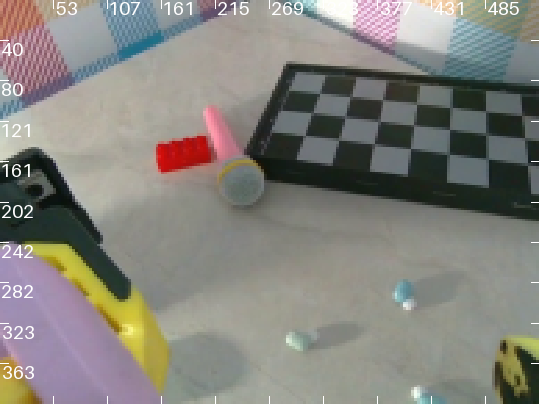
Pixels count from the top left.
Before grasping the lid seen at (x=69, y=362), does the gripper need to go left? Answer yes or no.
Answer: Yes.
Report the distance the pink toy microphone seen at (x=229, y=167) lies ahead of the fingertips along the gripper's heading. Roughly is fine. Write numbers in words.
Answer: Three hundred sixty-four millimetres.
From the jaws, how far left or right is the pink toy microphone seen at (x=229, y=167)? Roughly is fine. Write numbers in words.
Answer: Sixty-six millimetres left.
